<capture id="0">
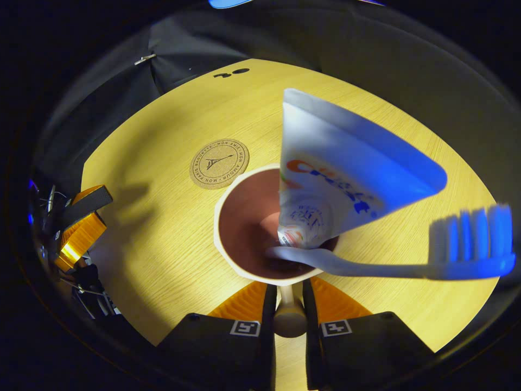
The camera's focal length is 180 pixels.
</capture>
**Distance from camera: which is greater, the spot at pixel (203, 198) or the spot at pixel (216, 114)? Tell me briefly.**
It would be the spot at pixel (216, 114).

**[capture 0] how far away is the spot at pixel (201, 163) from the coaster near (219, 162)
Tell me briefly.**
roughly 3 cm

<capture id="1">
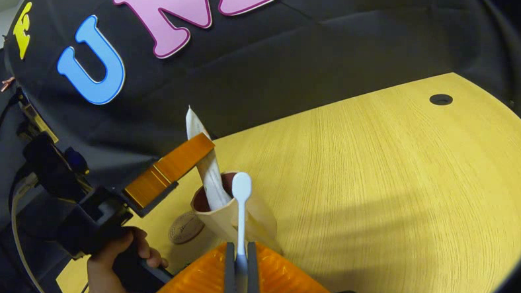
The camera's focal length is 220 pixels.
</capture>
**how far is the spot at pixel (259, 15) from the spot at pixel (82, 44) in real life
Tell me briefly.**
About 57 cm.

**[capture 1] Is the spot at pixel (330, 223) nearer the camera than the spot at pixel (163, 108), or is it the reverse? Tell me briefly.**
The spot at pixel (330, 223).

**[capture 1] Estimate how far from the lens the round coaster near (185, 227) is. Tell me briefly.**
Somewhere near 35 cm.

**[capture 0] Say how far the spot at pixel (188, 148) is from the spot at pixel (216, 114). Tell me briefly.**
Roughly 10 cm in a straight line.

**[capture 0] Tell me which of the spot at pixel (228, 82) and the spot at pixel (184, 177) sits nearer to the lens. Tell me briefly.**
The nearer one is the spot at pixel (184, 177).

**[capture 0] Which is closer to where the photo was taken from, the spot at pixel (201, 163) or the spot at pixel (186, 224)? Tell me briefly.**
The spot at pixel (186, 224).

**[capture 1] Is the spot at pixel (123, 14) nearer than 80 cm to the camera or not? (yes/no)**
Yes.

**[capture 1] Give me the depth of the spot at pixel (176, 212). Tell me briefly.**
Roughly 42 cm.

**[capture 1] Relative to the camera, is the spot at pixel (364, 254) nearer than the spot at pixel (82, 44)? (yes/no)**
Yes.

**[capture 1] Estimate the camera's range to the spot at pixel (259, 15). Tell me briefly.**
Roughly 37 cm from the viewpoint.

